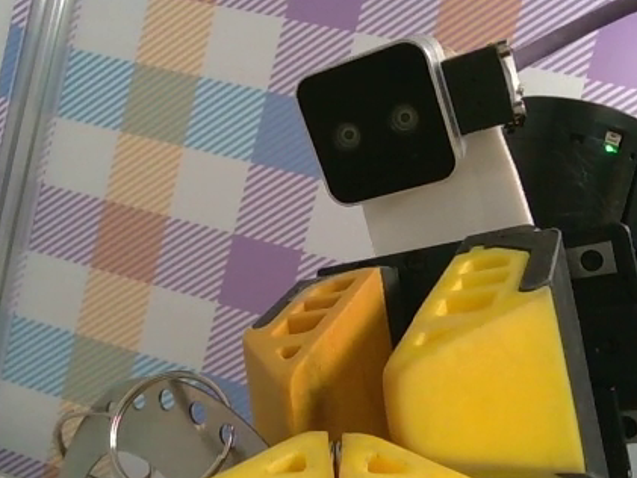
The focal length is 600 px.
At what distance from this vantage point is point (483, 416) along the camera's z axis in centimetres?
9.7

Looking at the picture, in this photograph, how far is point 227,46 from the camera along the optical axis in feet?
2.379

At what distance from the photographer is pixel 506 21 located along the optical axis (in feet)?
2.179

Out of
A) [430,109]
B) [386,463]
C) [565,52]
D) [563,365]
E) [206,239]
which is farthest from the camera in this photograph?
[206,239]

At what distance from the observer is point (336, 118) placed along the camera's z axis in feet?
0.596

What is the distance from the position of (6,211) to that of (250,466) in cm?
77.6

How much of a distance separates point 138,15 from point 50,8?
107 millimetres

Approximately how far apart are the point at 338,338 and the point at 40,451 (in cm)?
79.0

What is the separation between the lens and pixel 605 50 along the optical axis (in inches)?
25.44

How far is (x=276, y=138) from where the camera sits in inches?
28.21

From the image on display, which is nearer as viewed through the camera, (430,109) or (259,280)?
(430,109)

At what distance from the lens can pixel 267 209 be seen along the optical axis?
0.720 metres

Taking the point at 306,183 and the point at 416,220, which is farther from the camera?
the point at 306,183

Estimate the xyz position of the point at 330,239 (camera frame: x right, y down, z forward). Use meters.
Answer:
(0.015, 0.001, 0.706)

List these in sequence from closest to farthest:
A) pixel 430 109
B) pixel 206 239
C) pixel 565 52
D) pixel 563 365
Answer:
pixel 563 365, pixel 430 109, pixel 565 52, pixel 206 239

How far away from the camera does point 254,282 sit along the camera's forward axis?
0.724 m

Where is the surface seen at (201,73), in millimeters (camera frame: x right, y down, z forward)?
(-142, -203, 732)

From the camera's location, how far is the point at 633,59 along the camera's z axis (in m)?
0.642

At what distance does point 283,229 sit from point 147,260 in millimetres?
180

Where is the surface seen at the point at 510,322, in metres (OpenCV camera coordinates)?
(0.033, 0.014, 0.101)

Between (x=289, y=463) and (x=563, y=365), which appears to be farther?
(x=563, y=365)

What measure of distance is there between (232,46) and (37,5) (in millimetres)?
247

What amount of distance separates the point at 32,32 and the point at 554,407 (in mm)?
800
